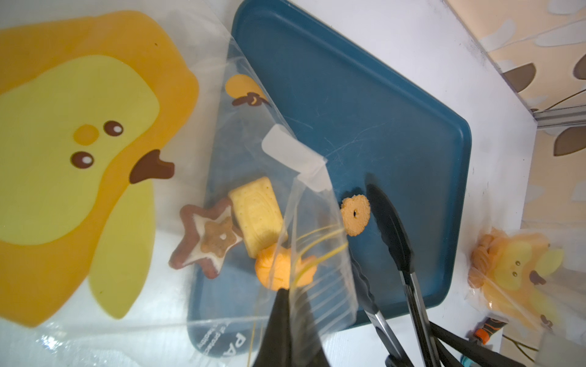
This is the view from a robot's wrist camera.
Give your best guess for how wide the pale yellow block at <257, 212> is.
~3.4 centimetres
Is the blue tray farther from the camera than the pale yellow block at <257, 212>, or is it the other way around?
the blue tray
